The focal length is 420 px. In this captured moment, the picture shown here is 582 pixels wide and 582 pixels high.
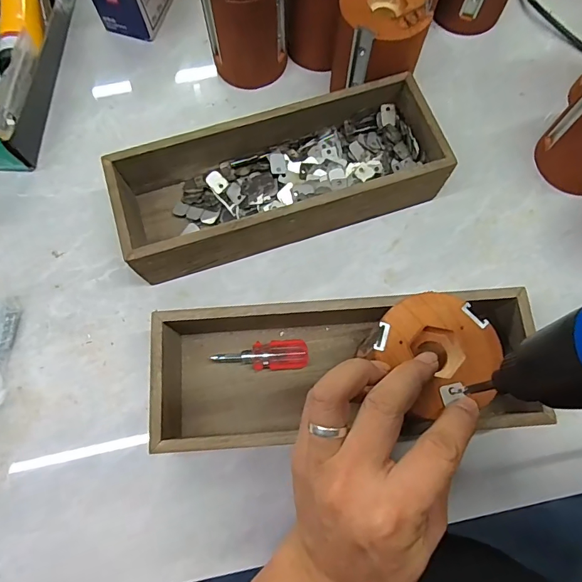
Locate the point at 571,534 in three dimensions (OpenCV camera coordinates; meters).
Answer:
(0.286, 0.247, 0.424)

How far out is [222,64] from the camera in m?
0.43

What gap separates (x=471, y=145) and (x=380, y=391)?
12.73 inches

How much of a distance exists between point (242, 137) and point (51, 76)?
0.810 ft

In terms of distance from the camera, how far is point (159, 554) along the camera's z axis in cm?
32.4

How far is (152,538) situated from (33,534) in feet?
0.31

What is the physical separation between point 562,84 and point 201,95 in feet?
1.29

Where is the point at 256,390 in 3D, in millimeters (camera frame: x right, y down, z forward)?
(-29, 84, 353)

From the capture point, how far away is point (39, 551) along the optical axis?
325 millimetres

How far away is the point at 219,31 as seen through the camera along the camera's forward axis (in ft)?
1.28

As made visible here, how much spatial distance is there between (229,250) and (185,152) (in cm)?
9.9

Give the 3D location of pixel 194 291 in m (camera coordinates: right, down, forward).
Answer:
(-0.089, 0.000, 0.384)

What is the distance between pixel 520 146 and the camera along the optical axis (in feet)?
1.42

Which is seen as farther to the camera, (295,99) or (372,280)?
(295,99)

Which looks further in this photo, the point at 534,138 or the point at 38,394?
the point at 534,138

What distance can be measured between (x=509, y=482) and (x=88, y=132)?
0.51 metres

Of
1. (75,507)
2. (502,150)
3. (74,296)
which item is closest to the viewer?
(75,507)

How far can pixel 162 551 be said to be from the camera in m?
0.33

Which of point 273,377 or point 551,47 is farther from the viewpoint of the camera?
point 551,47

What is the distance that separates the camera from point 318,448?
0.22 meters

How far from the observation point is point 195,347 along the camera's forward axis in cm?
35.9

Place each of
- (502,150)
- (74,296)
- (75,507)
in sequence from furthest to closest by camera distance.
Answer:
(502,150) > (74,296) > (75,507)

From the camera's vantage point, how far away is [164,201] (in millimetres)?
404
